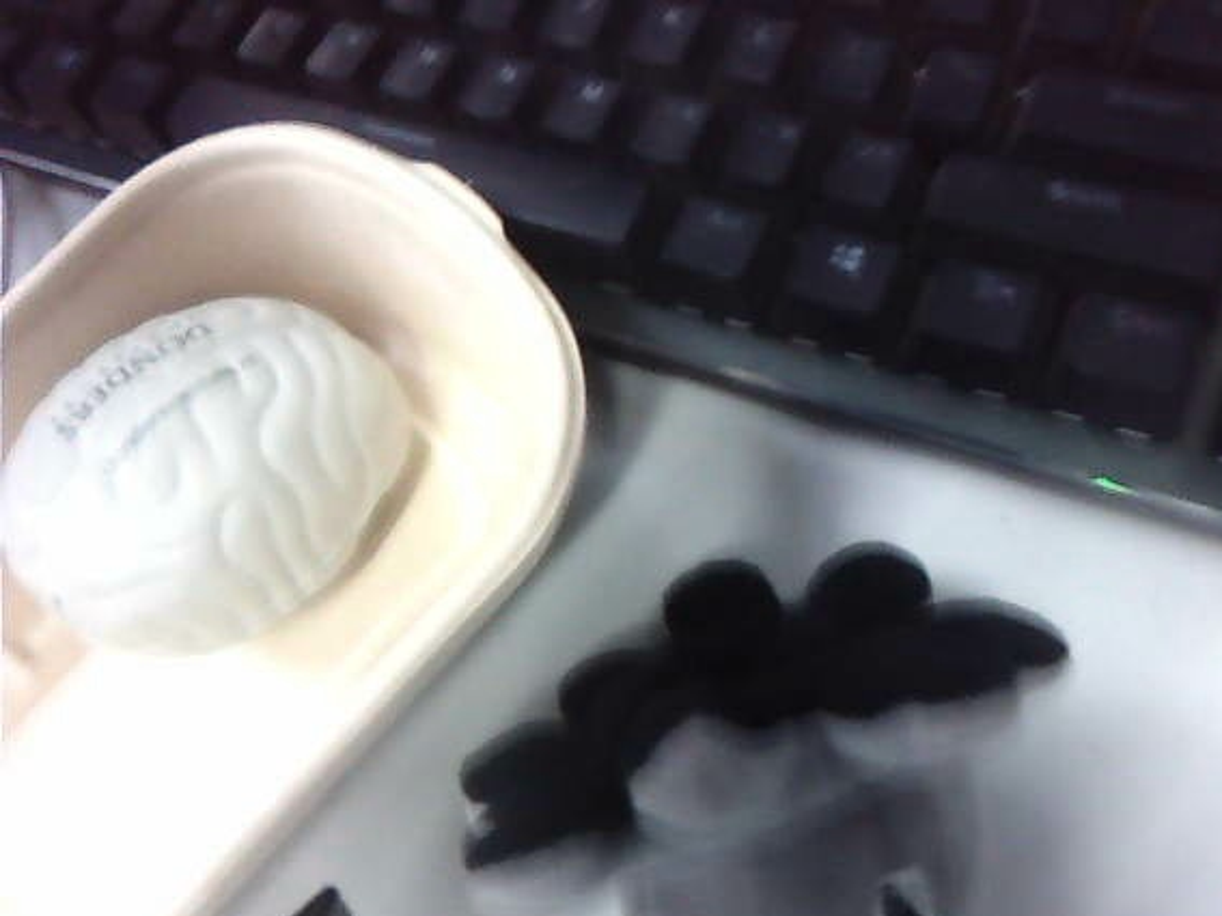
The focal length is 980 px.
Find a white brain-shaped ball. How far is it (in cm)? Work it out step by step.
Pixel: (207, 475)
Edges: (82, 636), (322, 316)
Size in pixels = √((322 - 82)² + (636 - 316)²) = 400 px
Actual size ≈ 7.1 cm
Depth = focal length · actual size / size in pixels = 980 · 7.1 / 400 = 17.4 cm
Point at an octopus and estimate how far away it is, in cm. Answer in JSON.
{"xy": [757, 733], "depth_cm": 10.7}
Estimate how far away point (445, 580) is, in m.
0.201
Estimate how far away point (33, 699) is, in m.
0.209
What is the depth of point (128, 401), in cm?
16.6
